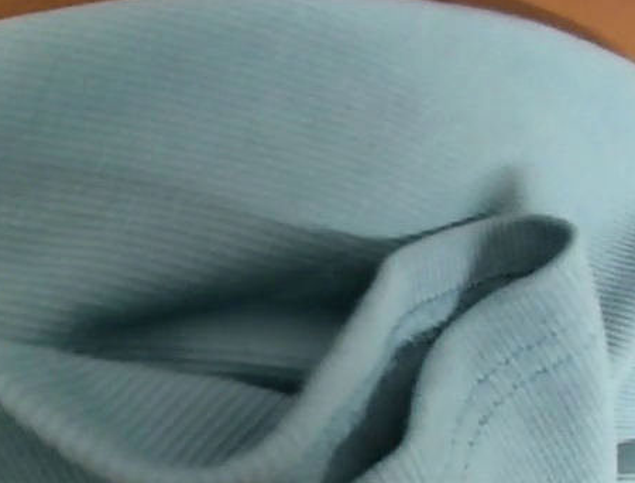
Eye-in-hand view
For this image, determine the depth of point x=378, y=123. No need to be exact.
About 10 cm
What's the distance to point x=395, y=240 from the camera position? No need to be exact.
About 11 cm
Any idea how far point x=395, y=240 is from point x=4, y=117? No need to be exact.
About 7 cm
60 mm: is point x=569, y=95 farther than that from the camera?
Yes
